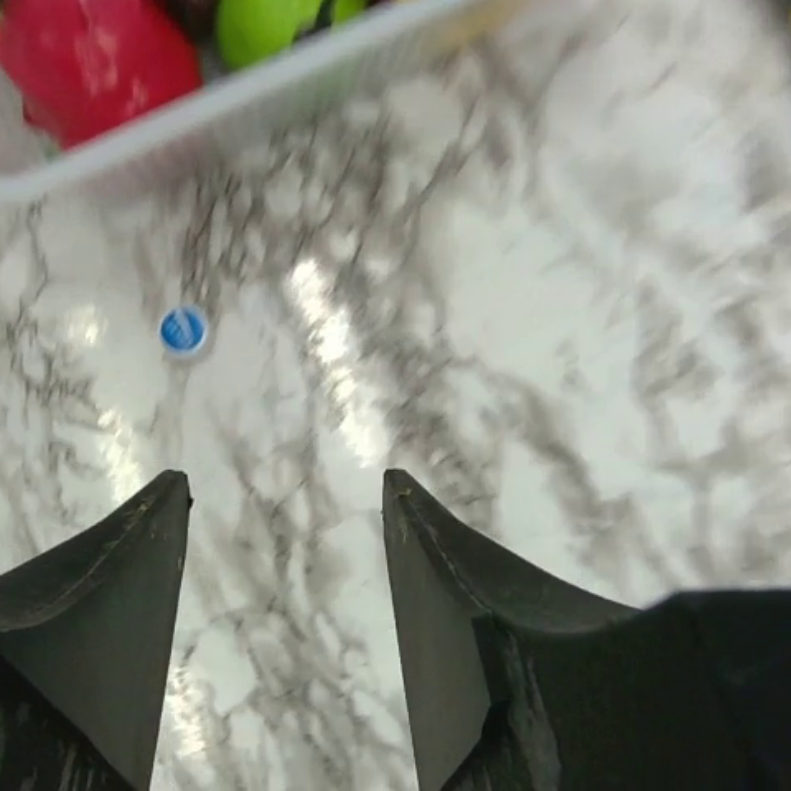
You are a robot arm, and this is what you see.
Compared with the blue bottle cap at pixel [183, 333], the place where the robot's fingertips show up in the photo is lower.
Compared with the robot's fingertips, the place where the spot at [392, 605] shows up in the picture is lower.
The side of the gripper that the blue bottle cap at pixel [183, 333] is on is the left.
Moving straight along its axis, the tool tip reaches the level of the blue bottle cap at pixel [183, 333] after 17.6 centimetres.
